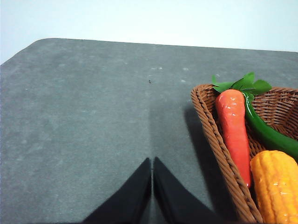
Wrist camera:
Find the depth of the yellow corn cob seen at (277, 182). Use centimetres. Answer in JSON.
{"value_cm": 19.7}
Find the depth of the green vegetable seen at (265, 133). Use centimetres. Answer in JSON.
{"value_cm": 29.5}
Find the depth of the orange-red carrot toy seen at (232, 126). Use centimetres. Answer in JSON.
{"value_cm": 27.5}
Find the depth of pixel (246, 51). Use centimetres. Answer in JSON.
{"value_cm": 74.0}
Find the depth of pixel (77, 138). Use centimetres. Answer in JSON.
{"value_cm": 30.9}
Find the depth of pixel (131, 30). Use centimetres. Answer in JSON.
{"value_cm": 69.3}
